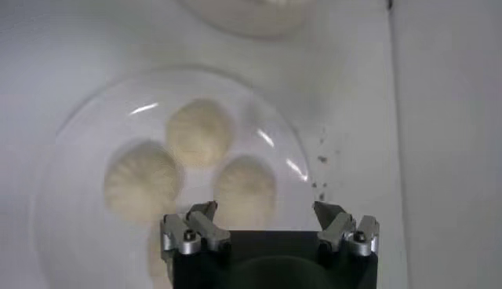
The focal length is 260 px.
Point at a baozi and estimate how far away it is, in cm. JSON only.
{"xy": [267, 212], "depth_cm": 33.0}
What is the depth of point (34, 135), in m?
0.285
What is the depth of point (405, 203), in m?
0.385
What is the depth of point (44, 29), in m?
0.303
